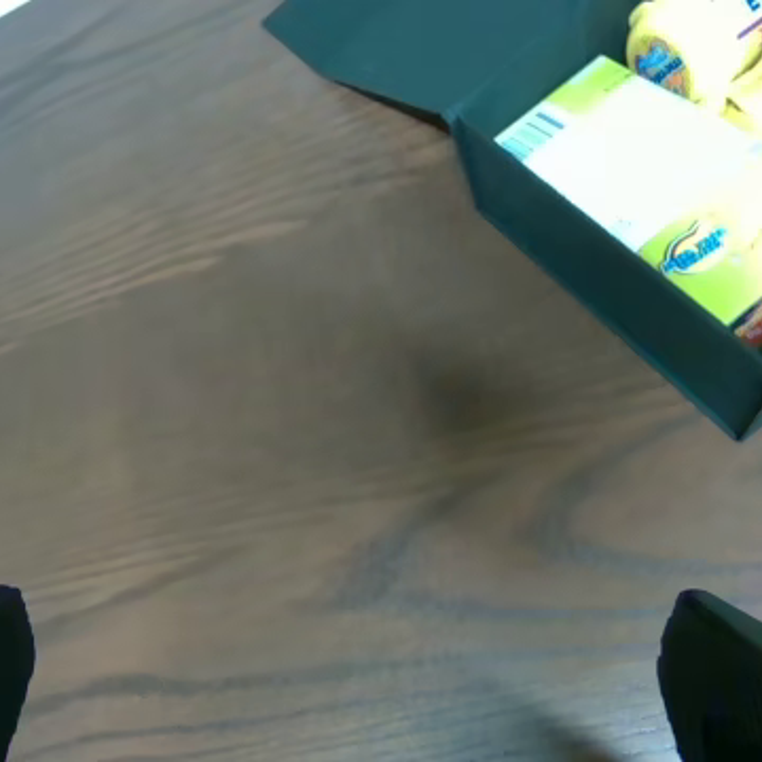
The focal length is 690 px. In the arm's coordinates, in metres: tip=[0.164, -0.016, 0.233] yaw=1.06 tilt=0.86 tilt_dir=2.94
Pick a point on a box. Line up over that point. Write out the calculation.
Box: pixel (458, 60)
Where the gripper would land: (514, 634)
Offset right in the image: about -0.009 m
Offset up in the image: about 0.334 m
Image right, in the arm's axes = (cos(yaw), sin(yaw)) = (cos(1.06), sin(1.06)) = (0.489, 0.872)
Image up, in the arm's axes = (-sin(yaw), cos(yaw)) = (-0.872, 0.489)
Move = offset right * image right + offset up * image up = -0.009 * (0.489, 0.872) + 0.334 * (-0.872, 0.489) = (-0.296, 0.155) m
New position = tip + move = (0.164, -0.016) + (-0.296, 0.155) = (-0.132, 0.139) m
Distance to move = sqrt((-0.296)^2 + 0.155^2) = 0.334 m
Lined up before the move (within 0.02 m)? 0.334 >= 0.02, so no
